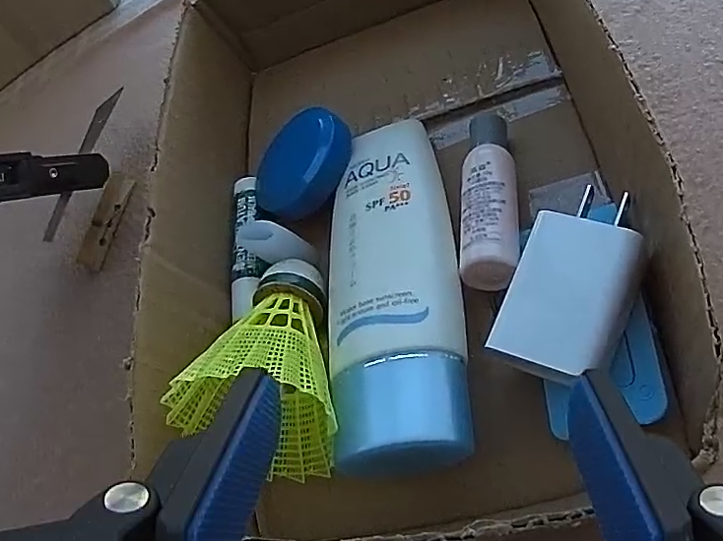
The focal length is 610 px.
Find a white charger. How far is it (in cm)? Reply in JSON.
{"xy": [558, 329], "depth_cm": 16.5}
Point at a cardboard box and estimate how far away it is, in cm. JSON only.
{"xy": [431, 4], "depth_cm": 30.0}
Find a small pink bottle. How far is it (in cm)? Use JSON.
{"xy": [487, 248], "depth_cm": 19.4}
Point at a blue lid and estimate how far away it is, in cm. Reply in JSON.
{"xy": [295, 182], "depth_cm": 24.0}
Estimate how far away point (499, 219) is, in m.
0.20
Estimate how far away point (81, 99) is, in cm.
40.6
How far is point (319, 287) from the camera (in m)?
0.22
